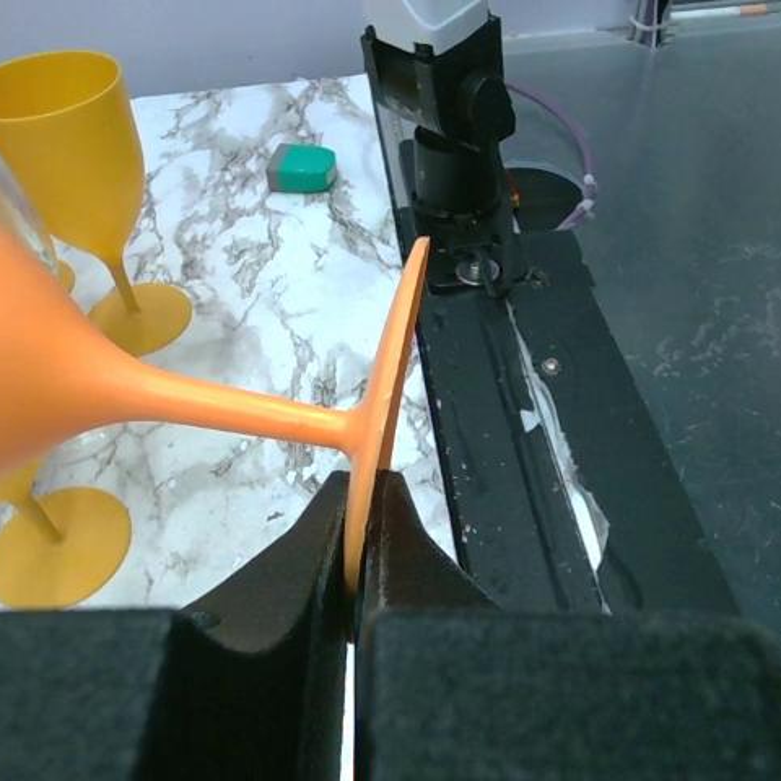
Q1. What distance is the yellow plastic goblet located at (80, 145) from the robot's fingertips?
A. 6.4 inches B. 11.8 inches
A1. B.

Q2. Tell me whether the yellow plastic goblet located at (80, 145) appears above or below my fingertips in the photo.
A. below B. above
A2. B.

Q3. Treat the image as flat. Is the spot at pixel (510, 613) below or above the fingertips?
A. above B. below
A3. B.

